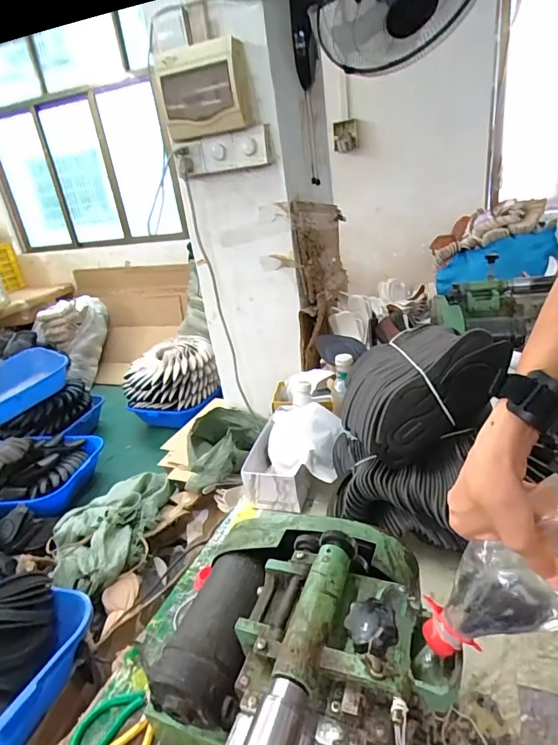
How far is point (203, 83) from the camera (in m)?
1.089
